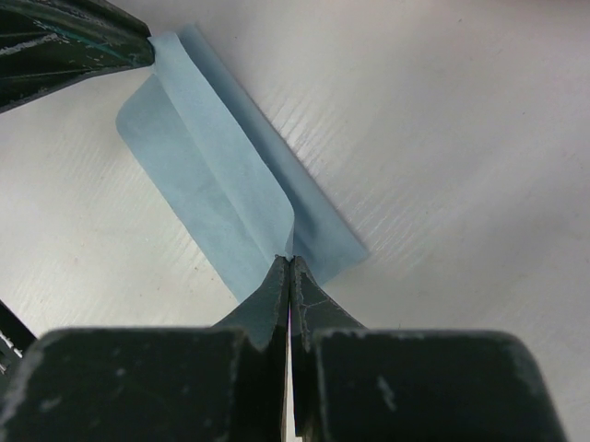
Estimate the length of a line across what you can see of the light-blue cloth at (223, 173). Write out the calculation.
True size ≈ 6.6 cm
Edges: (174, 211), (277, 133)
Apparent size = √((277 - 174)² + (211 - 133)²) = 129 px
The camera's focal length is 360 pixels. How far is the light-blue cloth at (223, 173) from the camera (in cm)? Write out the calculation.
Distance = focal length × true size / apparent size = 360 × 6.6 / 129 = 18.4 cm
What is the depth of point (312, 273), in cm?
16.6
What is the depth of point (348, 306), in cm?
16.5
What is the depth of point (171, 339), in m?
0.034
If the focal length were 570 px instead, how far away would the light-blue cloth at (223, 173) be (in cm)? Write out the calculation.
Distance = focal length × true size / apparent size = 570 × 6.6 / 129 = 29.2 cm
